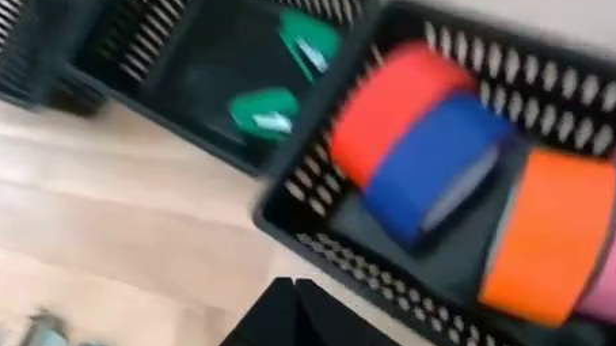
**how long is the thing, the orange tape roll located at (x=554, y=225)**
2.2 inches.

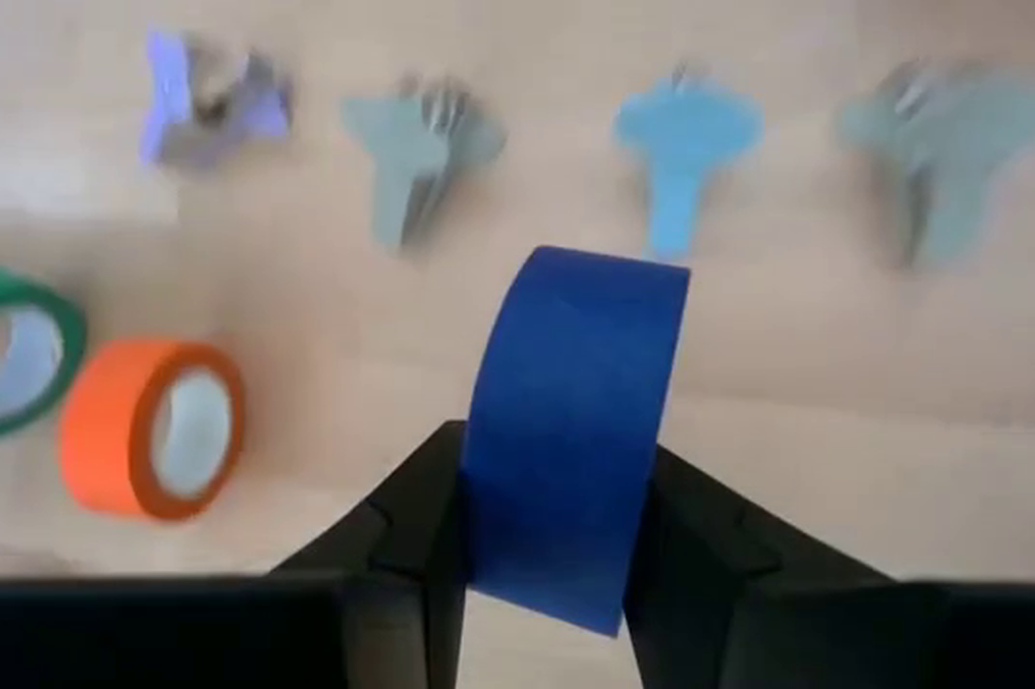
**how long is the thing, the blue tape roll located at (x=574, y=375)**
2.0 inches.

